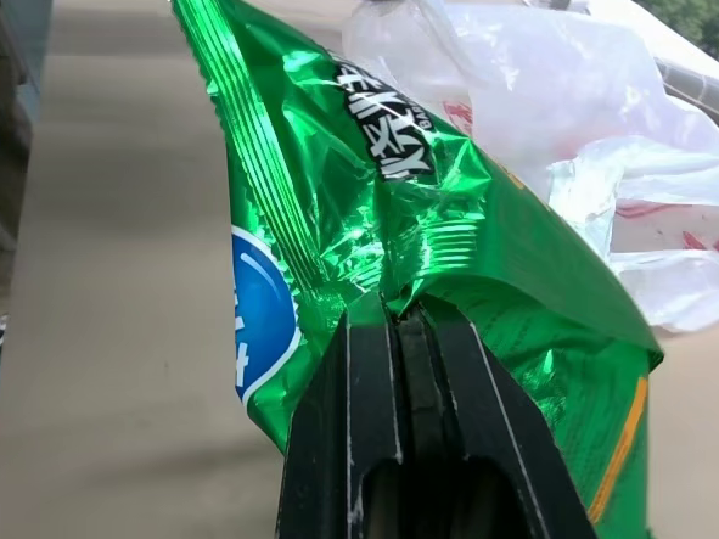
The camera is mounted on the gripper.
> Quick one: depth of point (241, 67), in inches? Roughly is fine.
4 inches.
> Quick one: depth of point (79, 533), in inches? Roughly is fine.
6 inches.
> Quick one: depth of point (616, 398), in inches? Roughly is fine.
5 inches.
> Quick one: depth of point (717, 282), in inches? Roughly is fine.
11 inches.
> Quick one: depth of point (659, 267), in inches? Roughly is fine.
11 inches.
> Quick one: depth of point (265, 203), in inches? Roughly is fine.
4 inches.
